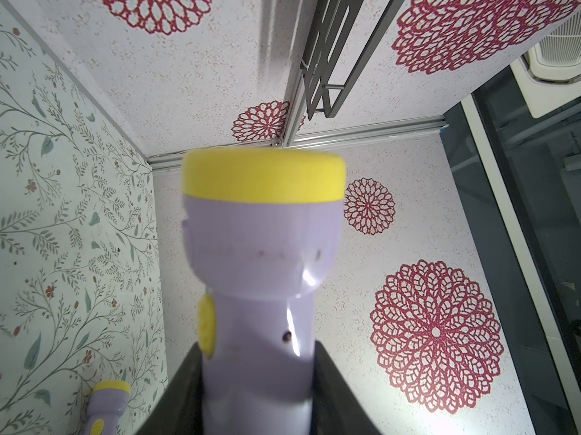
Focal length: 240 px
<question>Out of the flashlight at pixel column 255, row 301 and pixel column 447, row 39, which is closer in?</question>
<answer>The flashlight at pixel column 255, row 301</answer>
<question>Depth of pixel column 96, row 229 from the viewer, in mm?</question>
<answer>Roughly 340 millimeters</answer>
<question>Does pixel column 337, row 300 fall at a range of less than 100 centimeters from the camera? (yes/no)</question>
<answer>Yes</answer>
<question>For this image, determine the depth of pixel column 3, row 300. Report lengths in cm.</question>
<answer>Roughly 18.8 centimeters</answer>
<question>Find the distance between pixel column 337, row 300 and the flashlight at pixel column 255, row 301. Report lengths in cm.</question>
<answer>Roughly 72.5 centimeters</answer>
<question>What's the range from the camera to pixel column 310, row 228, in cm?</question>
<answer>Roughly 6.5 centimeters</answer>
